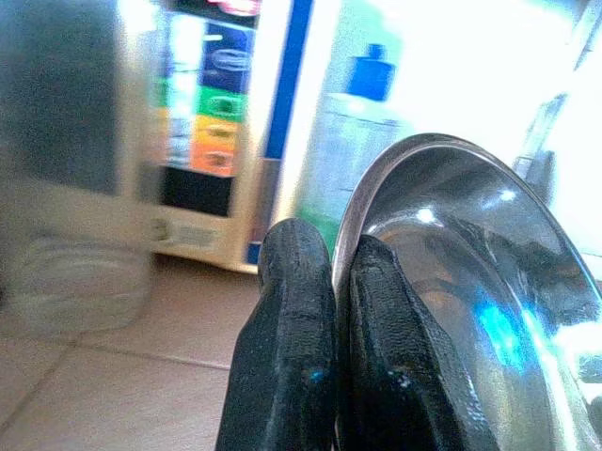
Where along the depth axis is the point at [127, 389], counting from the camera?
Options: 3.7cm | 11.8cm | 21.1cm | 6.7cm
21.1cm

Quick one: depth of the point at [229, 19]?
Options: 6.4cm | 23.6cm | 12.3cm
23.6cm

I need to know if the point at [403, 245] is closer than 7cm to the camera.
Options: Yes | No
No

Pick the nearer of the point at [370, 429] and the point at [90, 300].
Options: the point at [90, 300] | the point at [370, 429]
the point at [370, 429]

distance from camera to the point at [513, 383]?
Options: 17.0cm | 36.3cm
17.0cm

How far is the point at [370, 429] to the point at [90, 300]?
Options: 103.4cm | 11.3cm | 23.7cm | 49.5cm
23.7cm

